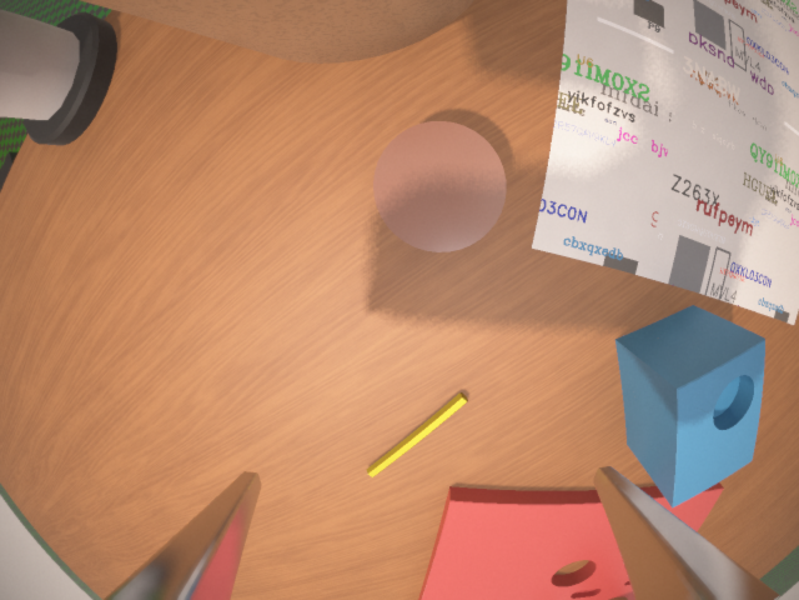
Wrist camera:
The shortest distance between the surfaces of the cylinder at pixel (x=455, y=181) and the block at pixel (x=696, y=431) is 89 mm.
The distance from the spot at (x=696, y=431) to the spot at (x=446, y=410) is 116 mm.
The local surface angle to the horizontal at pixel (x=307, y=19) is 80 deg.
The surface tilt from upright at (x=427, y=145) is 90 deg.
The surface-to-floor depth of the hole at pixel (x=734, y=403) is 11 mm.
